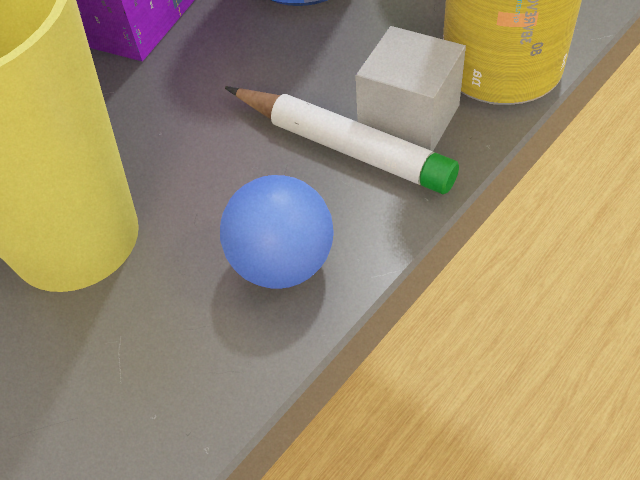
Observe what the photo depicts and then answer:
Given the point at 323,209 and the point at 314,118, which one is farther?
the point at 314,118

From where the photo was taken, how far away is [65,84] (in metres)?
0.203

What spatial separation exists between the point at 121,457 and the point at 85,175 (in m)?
0.091

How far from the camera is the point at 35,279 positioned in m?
0.263

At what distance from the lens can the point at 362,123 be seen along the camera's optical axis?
29.9 centimetres

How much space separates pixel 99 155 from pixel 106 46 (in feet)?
0.441

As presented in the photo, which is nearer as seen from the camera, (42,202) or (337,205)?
(42,202)

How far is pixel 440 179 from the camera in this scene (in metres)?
0.274

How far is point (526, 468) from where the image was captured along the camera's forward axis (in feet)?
2.812

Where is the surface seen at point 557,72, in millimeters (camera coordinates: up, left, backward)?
(70, -99, -300)

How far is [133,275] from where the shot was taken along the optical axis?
271 mm

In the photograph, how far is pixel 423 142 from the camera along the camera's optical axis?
29.0 centimetres

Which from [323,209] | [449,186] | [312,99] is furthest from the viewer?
[312,99]

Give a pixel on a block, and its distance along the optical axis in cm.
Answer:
[410,86], 27.3 cm

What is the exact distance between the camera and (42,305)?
267 millimetres

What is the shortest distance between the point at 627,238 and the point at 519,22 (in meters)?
0.856

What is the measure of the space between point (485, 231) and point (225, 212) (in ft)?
2.839

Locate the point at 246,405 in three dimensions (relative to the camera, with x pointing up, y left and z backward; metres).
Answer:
(-0.055, 0.024, -0.237)
